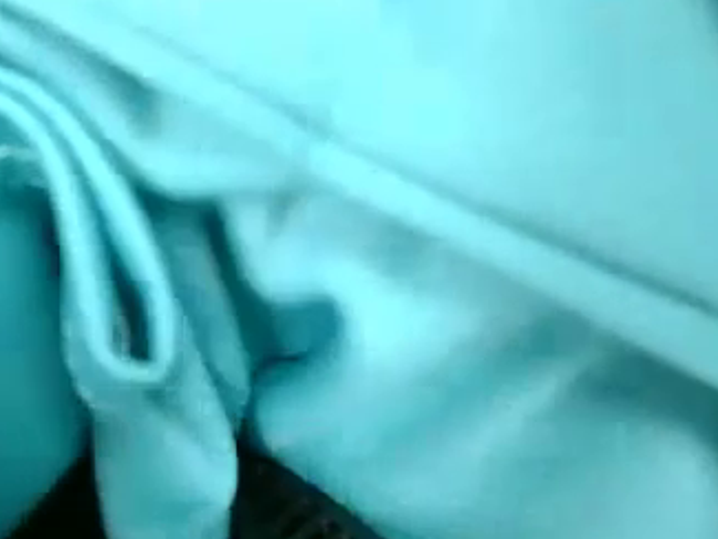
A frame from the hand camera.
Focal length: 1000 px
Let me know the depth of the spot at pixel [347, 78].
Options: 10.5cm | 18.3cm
10.5cm
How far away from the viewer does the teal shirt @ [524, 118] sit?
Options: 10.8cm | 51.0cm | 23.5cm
10.8cm
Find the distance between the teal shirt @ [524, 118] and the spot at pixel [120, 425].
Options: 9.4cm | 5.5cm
5.5cm
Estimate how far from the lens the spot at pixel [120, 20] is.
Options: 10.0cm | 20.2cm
10.0cm
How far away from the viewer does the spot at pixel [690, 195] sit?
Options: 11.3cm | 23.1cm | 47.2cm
11.3cm
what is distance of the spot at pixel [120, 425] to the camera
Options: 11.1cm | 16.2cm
11.1cm
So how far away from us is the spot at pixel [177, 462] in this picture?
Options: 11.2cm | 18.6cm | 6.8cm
11.2cm
